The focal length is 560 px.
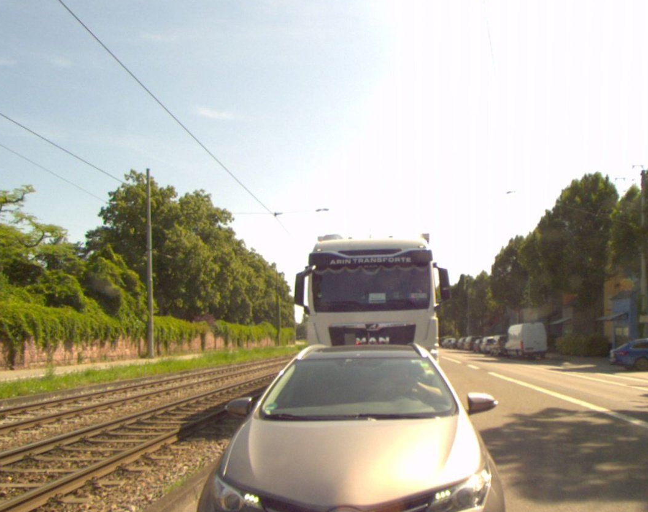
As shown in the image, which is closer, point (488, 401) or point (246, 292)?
point (488, 401)

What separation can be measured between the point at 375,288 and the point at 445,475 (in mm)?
9261

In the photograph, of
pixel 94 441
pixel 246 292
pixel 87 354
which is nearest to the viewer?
pixel 94 441

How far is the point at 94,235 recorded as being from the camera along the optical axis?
80.2 metres

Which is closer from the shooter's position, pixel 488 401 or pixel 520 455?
pixel 520 455

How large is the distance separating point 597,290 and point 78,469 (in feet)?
133

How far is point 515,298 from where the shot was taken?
59580 mm

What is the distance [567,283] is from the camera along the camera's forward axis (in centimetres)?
3903

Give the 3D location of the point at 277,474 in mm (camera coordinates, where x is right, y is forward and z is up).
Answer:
(-249, 3022, -1215)

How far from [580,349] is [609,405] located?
2928cm

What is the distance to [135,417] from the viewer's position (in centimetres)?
1195

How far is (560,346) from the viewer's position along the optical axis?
4216 centimetres

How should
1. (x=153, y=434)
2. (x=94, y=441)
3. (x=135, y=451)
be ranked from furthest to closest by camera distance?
(x=153, y=434) → (x=94, y=441) → (x=135, y=451)

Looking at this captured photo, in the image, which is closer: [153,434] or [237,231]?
[153,434]

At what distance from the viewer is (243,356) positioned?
35842 millimetres

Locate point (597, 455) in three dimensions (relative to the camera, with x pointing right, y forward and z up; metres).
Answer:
(3.67, 6.81, -2.63)

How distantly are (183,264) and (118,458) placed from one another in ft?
141

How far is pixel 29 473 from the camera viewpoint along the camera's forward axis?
724 cm

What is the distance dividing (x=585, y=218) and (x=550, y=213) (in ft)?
11.2

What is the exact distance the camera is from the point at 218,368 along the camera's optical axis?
2796 centimetres

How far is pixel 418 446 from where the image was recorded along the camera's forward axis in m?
3.34

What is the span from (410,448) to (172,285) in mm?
50048

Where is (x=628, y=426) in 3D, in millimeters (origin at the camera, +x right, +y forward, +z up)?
(5203, 8663, -2865)
